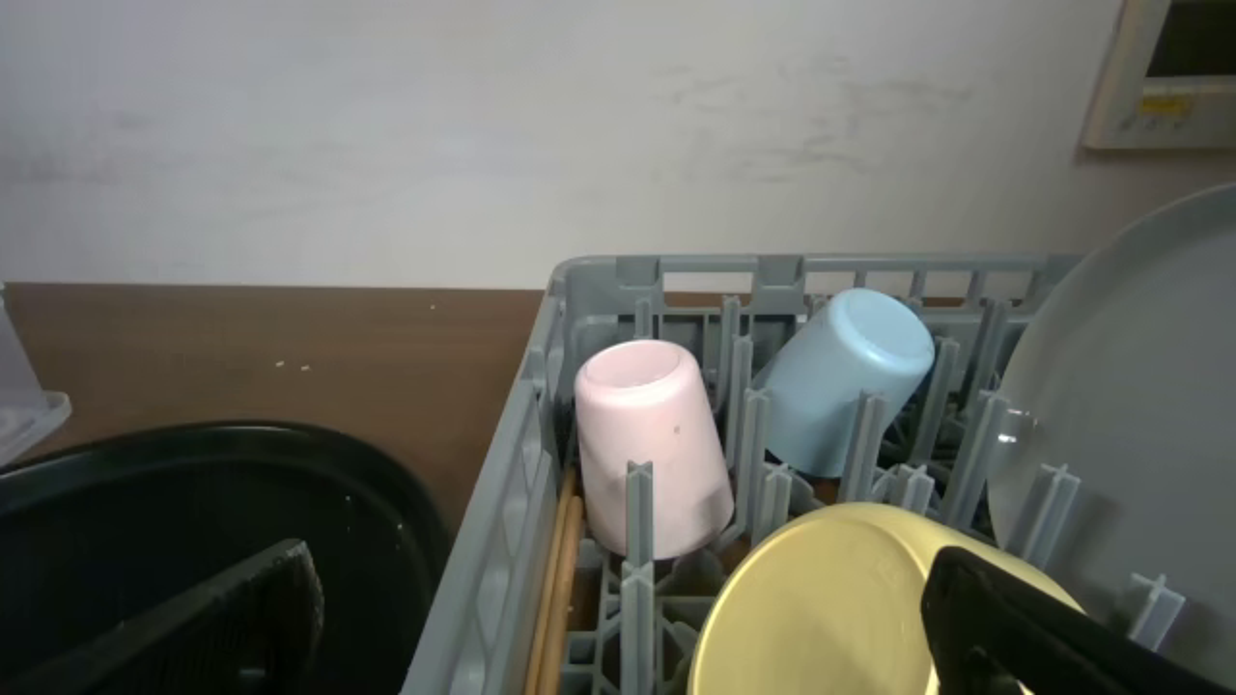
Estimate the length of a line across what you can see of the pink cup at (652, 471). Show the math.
Actual span ≈ 10.3 cm
Edge pixels: (627, 341), (670, 559)
Span in pixels = √((670 − 627)² + (559 − 341)²) = 222 px
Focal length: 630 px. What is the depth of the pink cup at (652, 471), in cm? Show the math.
Distance = focal length × actual span ÷ span in pixels = 630 × 10.3 ÷ 222 = 29.2 cm
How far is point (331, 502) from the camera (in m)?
0.364
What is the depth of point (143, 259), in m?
0.680
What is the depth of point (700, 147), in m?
0.568
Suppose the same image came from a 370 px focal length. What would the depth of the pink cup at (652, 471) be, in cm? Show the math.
Distance = focal length × actual span ÷ span in pixels = 370 × 10.3 ÷ 222 = 17.2 cm
